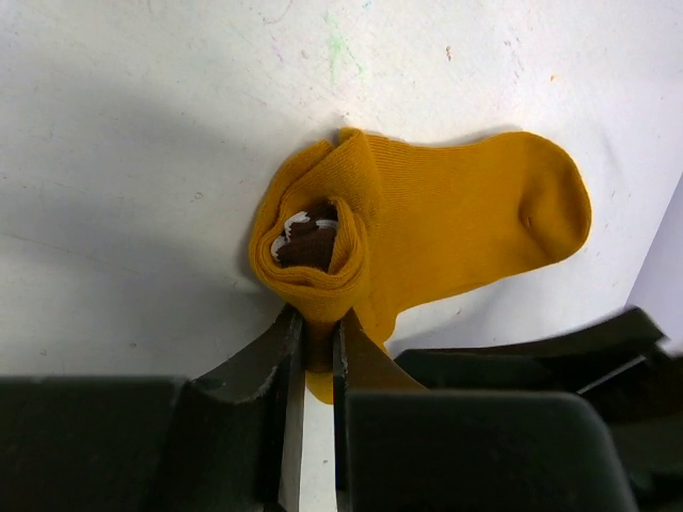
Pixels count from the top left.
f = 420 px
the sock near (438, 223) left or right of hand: Right.
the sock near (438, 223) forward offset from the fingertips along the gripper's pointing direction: 6.0 cm.
